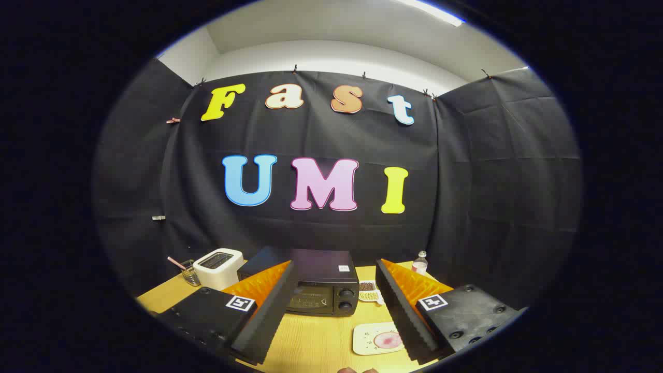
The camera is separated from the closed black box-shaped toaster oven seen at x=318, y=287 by 36 cm.
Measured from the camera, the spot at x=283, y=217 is 85 cm away.
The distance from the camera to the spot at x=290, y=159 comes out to 86 cm.
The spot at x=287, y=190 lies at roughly 86 cm from the camera.
